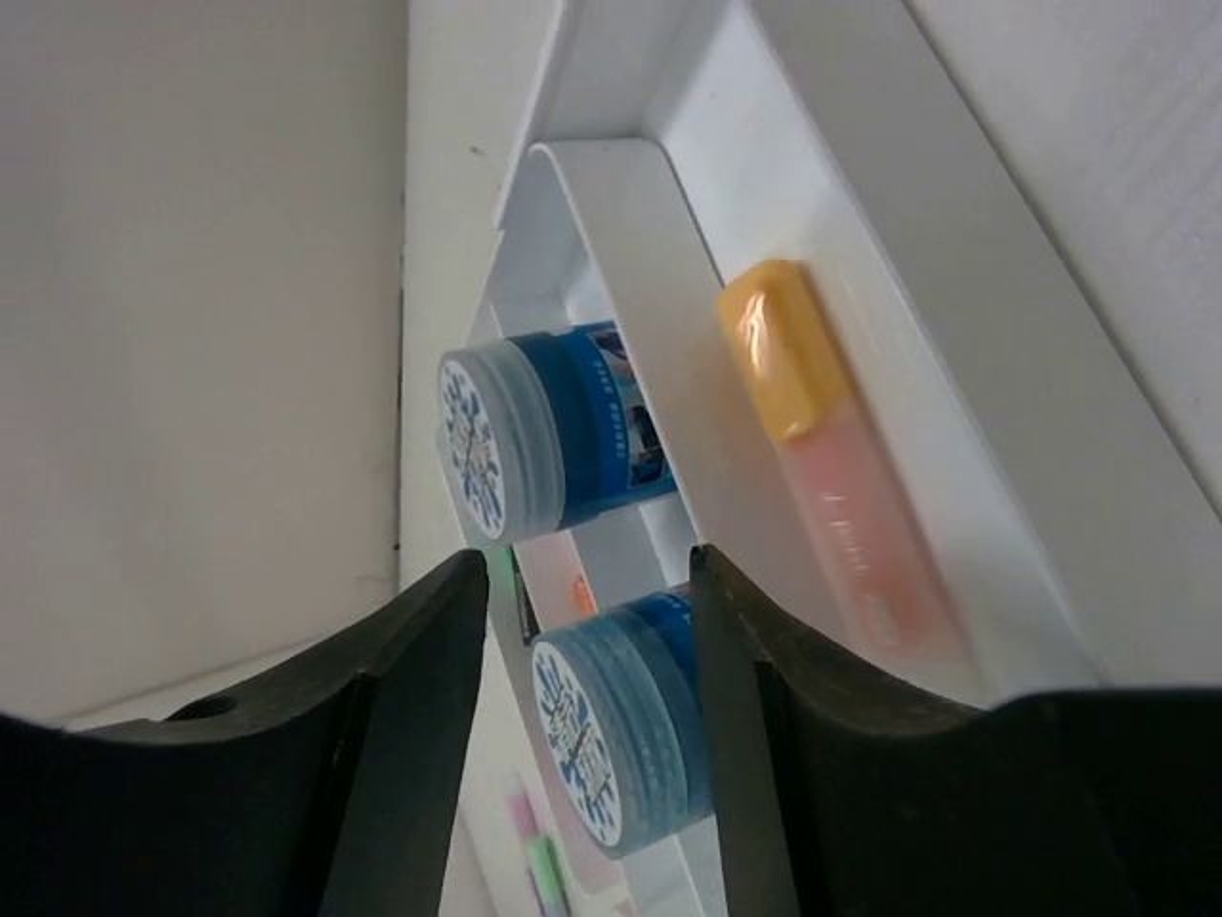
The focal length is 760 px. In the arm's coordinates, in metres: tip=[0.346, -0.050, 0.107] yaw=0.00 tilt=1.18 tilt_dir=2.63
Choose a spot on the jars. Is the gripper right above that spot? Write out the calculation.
Jars: pixel (545, 449)
Where the gripper would land: (888, 486)
Gap right in the picture ≈ -0.068 m
Gap up in the picture ≈ -0.004 m
Picture right, in the arm's axes = (cos(yaw), sin(yaw)) = (cos(0.00), sin(0.00)) = (1.000, 0.000)
Picture up, in the arm's axes = (-sin(yaw), cos(yaw)) = (0.000, 1.000)
Move = gap right * picture right + gap up * picture up = -0.068 * (1.000, 0.000) + (-0.004) * (0.000, 1.000) = (-0.068, -0.004) m
Target = tip + move = (0.346, -0.050) + (-0.068, -0.004) = (0.278, -0.054) m
Distance to move = sqrt((-0.068)^2 + (-0.004)^2) = 0.068 m
Lined up (within 0.02 m)? 0.068 >= 0.02, so no
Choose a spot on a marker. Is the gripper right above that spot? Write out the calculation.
Marker: pixel (831, 449)
Where the gripper would land: (888, 486)
Gap right in the picture ≈ -0.018 m
Gap up in the picture ≈ 0.003 m
Picture right, in the arm's axes = (cos(yaw), sin(yaw)) = (cos(0.00), sin(0.00)) = (1.000, 0.000)
Picture up, in the arm's axes = (-sin(yaw), cos(yaw)) = (0.000, 1.000)
Move = gap right * picture right + gap up * picture up = -0.018 * (1.000, 0.000) + 0.003 * (0.000, 1.000) = (-0.018, 0.003) m
Target = tip + move = (0.346, -0.050) + (-0.018, 0.003) = (0.328, -0.047) m
Distance to move = sqrt((-0.018)^2 + 0.003^2) = 0.018 m
Lined up (within 0.02 m)? 0.018 < 0.02, so yes
